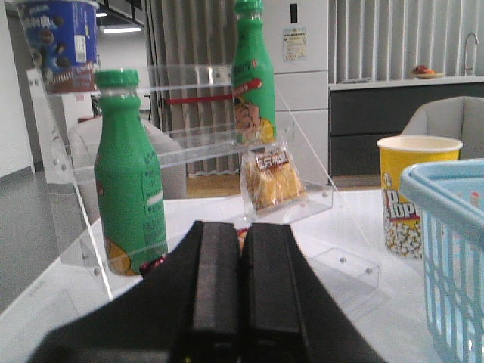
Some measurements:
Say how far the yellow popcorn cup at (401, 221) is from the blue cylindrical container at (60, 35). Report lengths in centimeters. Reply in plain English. approx 54.6 cm
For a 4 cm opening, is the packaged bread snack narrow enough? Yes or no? No
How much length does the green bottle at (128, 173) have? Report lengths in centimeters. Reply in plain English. Around 20.4 cm long.
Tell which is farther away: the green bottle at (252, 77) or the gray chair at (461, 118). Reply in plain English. The more distant is the gray chair.
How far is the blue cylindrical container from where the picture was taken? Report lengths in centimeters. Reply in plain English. The camera is 44.6 cm from the blue cylindrical container.
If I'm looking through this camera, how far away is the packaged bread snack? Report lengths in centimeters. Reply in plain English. I'd estimate 51.2 cm.
